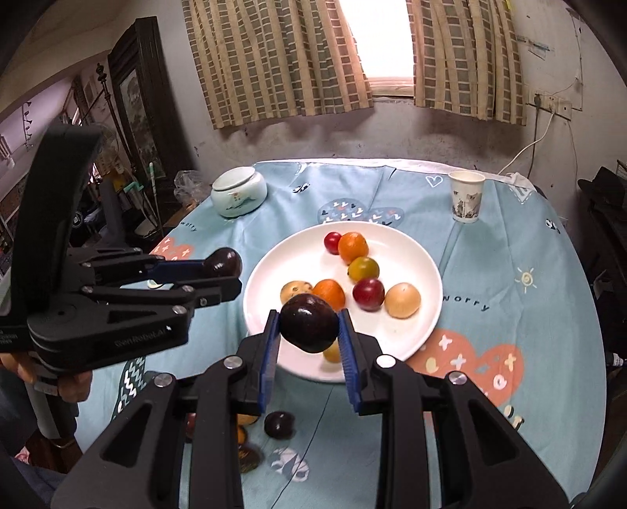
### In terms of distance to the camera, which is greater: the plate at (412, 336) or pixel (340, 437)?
the plate at (412, 336)

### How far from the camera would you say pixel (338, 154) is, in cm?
approximately 111.5 centimeters

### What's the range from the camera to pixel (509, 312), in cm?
approximately 22.6 centimeters

